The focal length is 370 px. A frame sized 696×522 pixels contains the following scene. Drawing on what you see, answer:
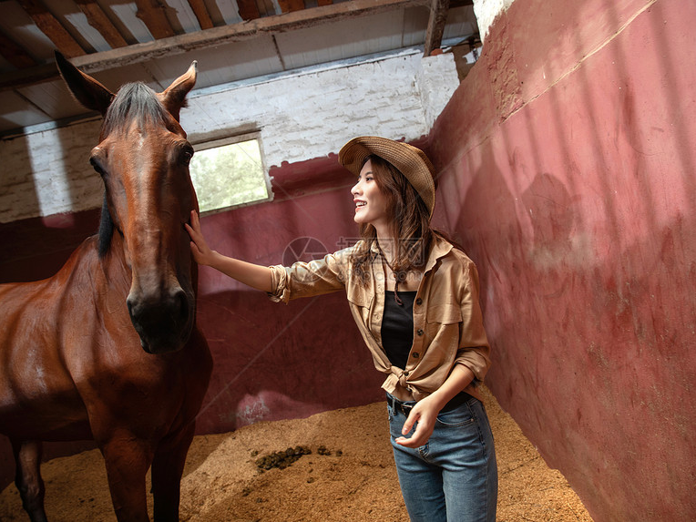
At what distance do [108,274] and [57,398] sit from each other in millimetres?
613

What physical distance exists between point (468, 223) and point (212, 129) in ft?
8.96

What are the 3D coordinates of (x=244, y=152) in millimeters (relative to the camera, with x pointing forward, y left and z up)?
(3855, 1070, 1124)

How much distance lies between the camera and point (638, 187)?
3.87 feet

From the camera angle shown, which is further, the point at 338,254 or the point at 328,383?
the point at 328,383

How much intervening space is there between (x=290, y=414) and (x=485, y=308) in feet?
6.87

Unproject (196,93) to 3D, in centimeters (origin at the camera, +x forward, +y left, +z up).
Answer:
(383, 156, 172)

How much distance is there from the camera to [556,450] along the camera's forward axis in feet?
6.78

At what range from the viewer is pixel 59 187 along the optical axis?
12.5 feet

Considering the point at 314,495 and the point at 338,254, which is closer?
the point at 338,254

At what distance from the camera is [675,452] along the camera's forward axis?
3.92 feet

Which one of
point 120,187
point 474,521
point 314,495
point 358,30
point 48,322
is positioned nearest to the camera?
point 474,521

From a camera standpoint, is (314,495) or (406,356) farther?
(314,495)

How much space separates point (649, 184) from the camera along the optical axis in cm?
113

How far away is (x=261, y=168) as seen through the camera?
382 centimetres

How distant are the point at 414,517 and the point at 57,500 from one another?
3.21 m

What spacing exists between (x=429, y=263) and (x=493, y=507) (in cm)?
81

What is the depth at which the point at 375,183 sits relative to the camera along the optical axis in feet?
4.57

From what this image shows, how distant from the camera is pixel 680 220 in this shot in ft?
3.43

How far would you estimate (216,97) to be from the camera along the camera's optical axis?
12.5 ft

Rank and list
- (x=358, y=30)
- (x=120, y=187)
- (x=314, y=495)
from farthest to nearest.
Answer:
(x=358, y=30)
(x=314, y=495)
(x=120, y=187)

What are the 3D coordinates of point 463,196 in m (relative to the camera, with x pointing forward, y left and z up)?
(2.90, -0.91, 0.51)

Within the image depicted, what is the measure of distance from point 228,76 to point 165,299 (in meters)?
3.29
